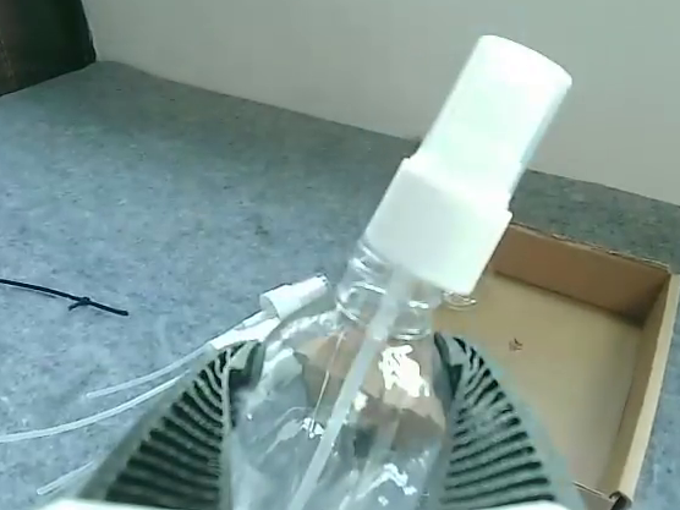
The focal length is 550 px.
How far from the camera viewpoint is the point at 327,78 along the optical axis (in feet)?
1.796

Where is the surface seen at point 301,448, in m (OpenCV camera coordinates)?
(-0.007, 0.038, 0.109)

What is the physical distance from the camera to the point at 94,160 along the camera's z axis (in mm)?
511

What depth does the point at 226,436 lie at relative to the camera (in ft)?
0.306

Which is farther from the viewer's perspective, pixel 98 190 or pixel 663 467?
pixel 98 190

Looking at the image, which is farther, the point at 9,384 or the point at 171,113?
the point at 171,113

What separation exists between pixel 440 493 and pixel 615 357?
0.260 meters

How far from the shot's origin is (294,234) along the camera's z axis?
1.352 feet

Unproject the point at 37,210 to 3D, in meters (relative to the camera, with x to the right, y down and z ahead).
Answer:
(-0.239, -0.035, 0.449)

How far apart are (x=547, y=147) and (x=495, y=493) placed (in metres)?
0.427

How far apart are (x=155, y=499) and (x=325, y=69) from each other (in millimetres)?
511

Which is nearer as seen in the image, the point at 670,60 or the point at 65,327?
the point at 65,327

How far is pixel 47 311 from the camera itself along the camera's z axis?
0.355 m

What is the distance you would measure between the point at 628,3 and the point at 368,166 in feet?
0.758

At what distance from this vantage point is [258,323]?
32.2 centimetres

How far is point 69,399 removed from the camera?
301 millimetres

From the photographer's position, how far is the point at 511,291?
35.1 centimetres
